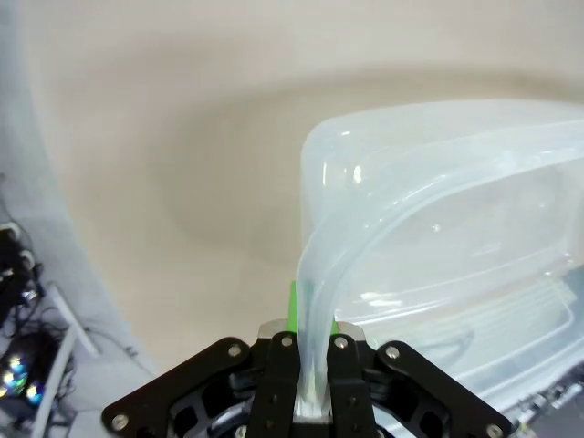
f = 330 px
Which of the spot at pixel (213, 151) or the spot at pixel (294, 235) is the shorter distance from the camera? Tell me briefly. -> It's the spot at pixel (213, 151).
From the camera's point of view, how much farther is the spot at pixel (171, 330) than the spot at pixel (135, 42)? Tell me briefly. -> That's about 12.4 cm.
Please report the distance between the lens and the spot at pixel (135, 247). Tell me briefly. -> Maybe 24.1 cm.
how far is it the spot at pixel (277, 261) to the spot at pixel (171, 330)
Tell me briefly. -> It comes to 12.9 cm.
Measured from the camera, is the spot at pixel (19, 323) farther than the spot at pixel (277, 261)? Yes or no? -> yes
